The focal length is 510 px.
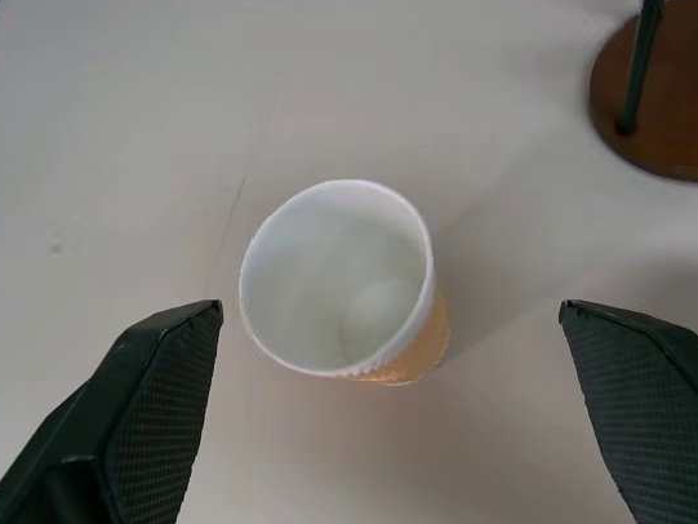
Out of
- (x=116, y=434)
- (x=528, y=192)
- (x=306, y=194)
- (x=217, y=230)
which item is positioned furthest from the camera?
(x=217, y=230)

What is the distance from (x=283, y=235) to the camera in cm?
20.0

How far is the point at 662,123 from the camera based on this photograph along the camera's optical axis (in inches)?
9.32

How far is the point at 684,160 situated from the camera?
0.745 feet

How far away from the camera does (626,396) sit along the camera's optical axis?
0.266ft

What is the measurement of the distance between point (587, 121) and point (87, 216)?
343mm

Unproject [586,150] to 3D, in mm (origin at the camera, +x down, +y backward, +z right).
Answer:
(-54, -251, 116)

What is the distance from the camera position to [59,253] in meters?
0.379

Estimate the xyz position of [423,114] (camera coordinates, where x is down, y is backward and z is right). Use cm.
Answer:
(-8.4, -29.3, 4.2)

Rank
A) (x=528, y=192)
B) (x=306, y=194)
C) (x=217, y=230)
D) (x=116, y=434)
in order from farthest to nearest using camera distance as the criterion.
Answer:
(x=217, y=230), (x=528, y=192), (x=306, y=194), (x=116, y=434)

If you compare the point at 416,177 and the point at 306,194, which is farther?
the point at 416,177

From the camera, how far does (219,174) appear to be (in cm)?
34.1

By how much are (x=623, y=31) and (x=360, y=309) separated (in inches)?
7.60

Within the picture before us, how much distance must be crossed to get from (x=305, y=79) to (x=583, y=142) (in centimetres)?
18.0

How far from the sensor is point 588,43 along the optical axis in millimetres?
270

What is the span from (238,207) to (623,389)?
27.4cm

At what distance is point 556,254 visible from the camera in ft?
0.783

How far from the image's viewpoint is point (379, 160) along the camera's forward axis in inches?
11.56

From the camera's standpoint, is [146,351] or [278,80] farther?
[278,80]

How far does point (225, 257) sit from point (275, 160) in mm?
70

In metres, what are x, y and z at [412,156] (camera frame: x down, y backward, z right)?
(-0.058, -0.286, 0.035)

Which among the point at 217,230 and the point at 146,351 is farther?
the point at 217,230
